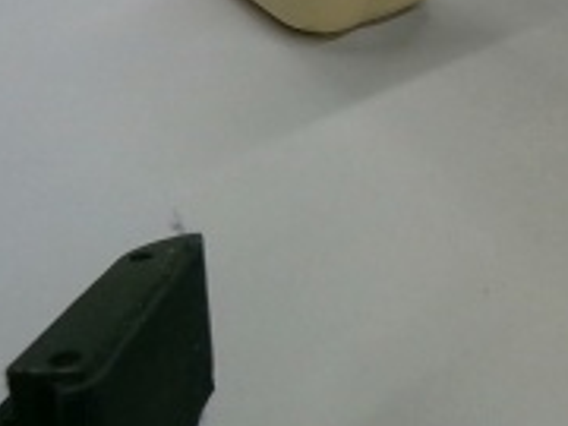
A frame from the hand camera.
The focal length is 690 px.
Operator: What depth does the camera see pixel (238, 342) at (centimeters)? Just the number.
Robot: 18.5
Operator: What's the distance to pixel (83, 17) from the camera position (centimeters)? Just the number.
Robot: 28.2
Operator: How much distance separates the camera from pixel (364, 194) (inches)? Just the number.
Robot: 8.9
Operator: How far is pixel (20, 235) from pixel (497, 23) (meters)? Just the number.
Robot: 0.218
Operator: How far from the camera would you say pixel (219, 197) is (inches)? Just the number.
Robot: 8.7
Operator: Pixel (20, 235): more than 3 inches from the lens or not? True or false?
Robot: True
